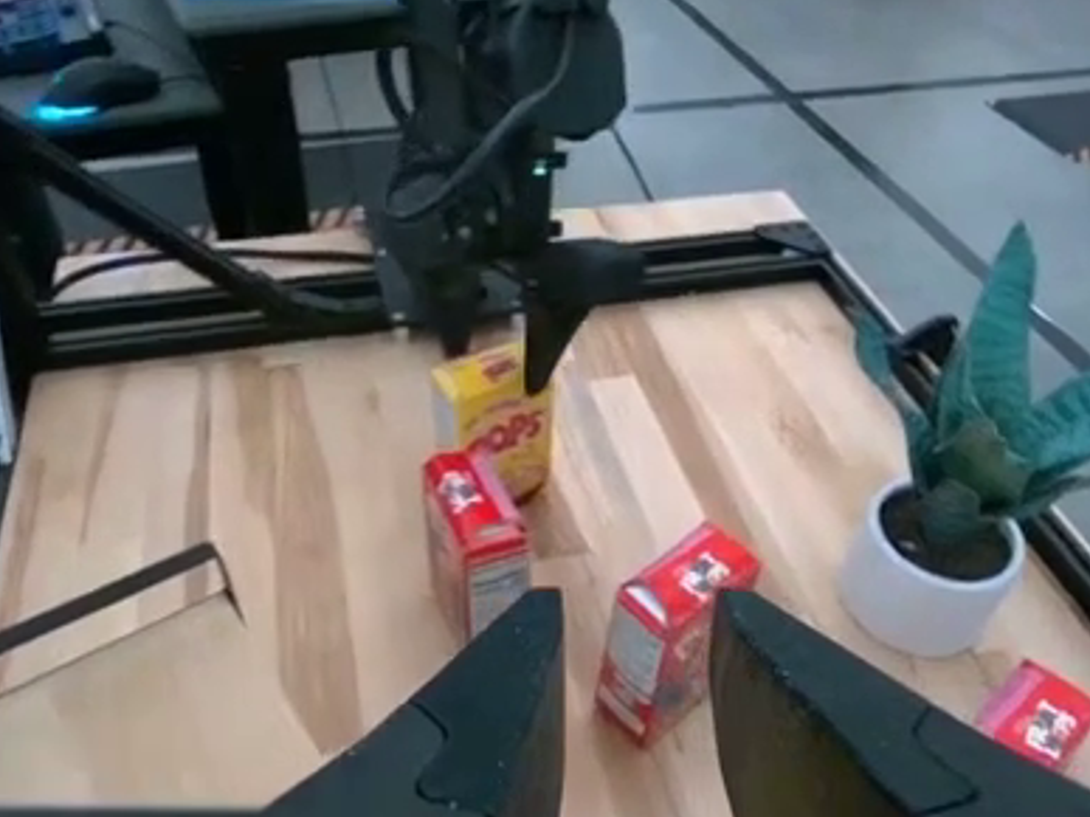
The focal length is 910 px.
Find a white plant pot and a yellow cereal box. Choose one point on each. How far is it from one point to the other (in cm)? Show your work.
White plant pot: pixel (922, 609), depth ≈ 56.6 cm
Yellow cereal box: pixel (491, 415), depth ≈ 58.9 cm
Offset across the image ≈ 29.6 cm
Depth offset = 58.9 − 56.6 = 2.3 cm
Distance = √(offset across the image² + depth offset²) = √(29.6² + 2.3²) = 29.7 cm
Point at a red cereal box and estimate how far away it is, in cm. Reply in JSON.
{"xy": [1040, 711], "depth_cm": 41.9}
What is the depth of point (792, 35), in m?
3.792
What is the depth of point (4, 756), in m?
0.362
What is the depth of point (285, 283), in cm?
83.1
